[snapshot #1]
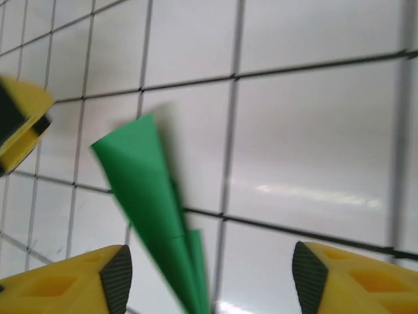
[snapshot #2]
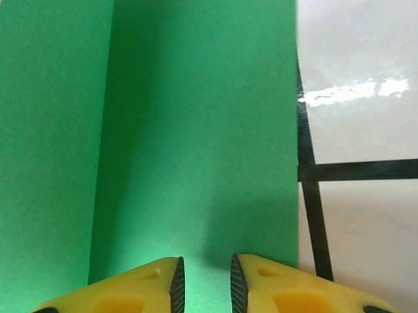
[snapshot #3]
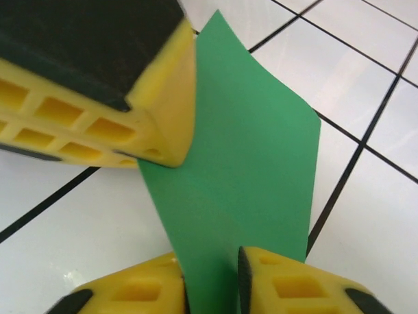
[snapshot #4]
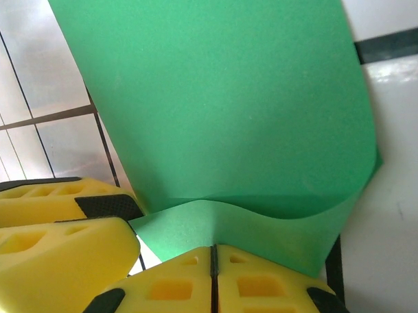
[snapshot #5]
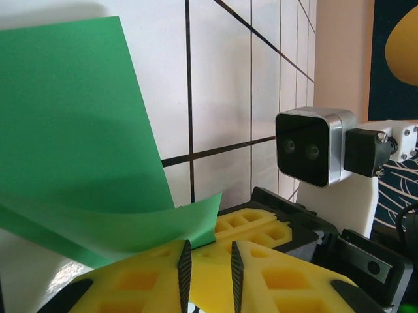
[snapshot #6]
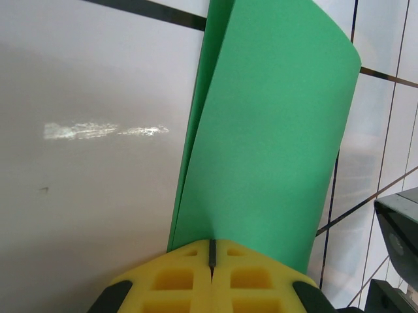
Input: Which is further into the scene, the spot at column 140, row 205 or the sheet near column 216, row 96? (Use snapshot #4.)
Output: spot at column 140, row 205
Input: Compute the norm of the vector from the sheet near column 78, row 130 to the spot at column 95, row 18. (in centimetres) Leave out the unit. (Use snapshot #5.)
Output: 4.1
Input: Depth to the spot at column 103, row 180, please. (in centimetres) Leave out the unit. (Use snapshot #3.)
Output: 12.4
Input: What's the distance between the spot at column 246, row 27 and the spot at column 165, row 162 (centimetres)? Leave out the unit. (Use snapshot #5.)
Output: 14.7
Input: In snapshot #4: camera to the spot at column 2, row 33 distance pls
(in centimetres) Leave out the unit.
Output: 17.3
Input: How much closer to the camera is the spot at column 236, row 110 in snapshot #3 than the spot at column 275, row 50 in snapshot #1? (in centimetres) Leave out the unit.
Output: 2.8
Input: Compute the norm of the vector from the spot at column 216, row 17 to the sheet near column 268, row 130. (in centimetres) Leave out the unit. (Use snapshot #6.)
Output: 4.7
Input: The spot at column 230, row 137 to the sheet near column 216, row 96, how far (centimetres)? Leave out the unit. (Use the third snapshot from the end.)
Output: 1.1
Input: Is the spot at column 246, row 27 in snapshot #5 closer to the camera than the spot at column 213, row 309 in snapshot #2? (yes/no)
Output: No.
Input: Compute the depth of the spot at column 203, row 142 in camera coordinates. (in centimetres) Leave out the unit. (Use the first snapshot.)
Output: 20.3
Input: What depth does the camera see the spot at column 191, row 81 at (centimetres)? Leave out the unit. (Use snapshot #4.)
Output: 7.5
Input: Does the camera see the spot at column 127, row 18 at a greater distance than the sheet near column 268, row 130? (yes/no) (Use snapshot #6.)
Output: No.
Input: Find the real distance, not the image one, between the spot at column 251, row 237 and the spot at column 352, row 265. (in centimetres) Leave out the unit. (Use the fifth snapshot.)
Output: 5.9
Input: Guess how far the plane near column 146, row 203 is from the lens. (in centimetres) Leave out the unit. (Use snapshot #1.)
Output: 21.8
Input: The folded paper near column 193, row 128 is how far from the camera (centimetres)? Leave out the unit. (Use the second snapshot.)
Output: 9.1
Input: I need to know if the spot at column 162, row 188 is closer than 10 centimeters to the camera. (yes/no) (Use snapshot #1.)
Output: No.
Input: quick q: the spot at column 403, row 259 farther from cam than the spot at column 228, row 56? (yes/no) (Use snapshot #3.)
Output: No.
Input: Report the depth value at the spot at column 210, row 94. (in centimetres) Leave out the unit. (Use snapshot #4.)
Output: 7.2
